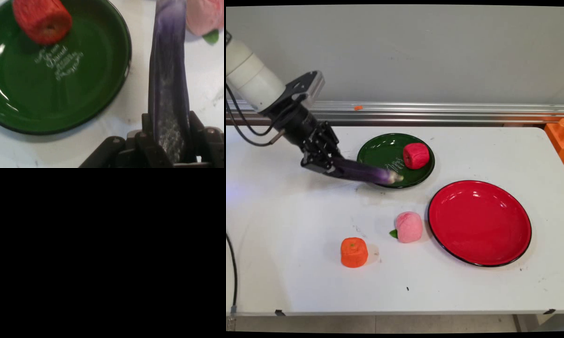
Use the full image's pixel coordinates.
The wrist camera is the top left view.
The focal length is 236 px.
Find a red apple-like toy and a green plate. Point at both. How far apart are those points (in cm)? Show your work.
Red apple-like toy: at (42, 16), depth ≈ 30.8 cm
Green plate: at (98, 93), depth ≈ 33.1 cm
Difference across the image ≈ 12.2 cm
Depth difference = 33.1 − 30.8 = 2.3 cm
Total distance = √(difference across the image² + depth difference²) = √(12.2² + 2.3²) = 12.4 cm
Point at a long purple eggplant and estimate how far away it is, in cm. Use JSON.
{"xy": [169, 70], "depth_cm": 17.6}
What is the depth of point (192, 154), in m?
0.158
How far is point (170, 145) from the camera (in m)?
0.160
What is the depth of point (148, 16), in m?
0.372
